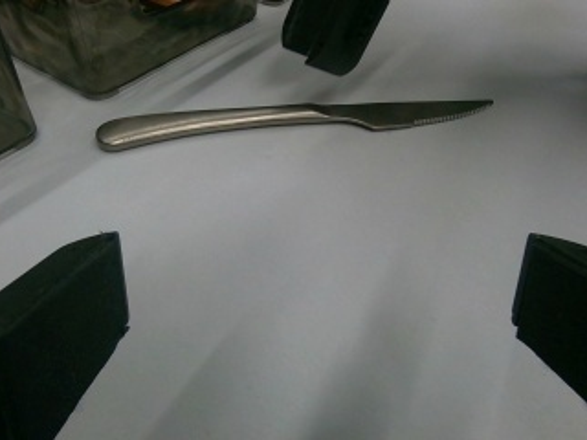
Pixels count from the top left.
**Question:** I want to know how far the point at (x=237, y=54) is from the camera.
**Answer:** ~254mm

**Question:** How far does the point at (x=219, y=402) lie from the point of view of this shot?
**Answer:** ~120mm

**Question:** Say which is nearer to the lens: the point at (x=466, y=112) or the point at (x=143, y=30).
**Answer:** the point at (x=143, y=30)

